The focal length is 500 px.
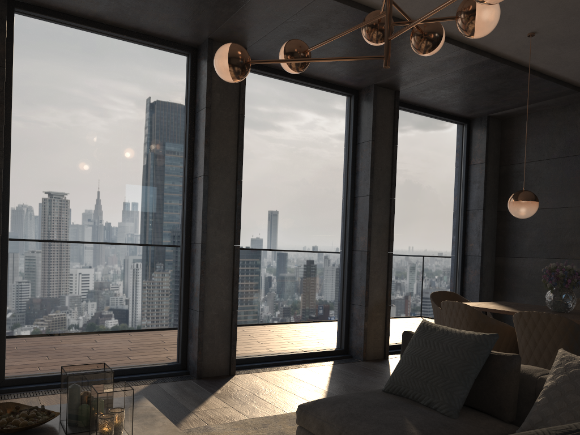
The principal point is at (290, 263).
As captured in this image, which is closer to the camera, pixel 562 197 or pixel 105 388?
pixel 105 388

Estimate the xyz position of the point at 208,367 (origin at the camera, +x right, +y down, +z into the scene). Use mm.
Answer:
(-740, 940, 4524)

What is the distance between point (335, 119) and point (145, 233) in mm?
2451

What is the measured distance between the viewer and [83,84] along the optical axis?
4.13m

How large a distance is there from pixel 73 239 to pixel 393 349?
379 cm

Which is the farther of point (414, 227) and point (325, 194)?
point (414, 227)

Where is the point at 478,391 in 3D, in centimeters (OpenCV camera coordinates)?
(97, 66, 258)

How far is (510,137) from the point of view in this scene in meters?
6.48

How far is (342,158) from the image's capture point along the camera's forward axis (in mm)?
5572

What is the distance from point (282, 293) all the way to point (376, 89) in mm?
2418

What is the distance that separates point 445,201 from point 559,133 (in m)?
1.50

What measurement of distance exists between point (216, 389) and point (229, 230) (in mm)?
1423

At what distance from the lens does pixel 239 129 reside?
457 centimetres

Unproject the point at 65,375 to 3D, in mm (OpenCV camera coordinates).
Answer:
(-997, 500, 2226)

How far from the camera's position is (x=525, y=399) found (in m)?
2.50

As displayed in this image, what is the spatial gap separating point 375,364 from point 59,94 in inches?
154

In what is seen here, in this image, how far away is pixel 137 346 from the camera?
14.6 feet

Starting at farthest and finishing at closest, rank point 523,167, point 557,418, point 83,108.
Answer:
point 523,167 > point 83,108 > point 557,418

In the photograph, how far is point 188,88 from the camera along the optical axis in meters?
4.59

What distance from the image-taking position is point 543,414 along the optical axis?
2.18m

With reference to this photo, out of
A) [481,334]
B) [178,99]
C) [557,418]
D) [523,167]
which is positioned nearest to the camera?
[557,418]

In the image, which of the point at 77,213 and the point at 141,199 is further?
the point at 141,199

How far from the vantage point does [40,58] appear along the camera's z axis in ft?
13.0
